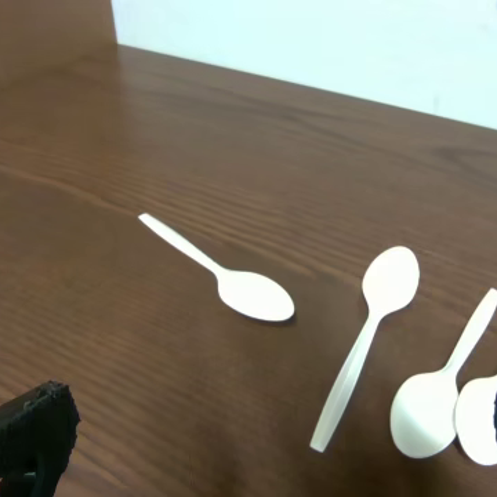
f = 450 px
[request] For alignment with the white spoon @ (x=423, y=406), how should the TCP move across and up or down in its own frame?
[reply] Right: 8.0 centimeters / down: 11.6 centimeters.
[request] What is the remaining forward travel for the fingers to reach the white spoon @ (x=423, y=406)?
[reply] 11.4 centimeters.
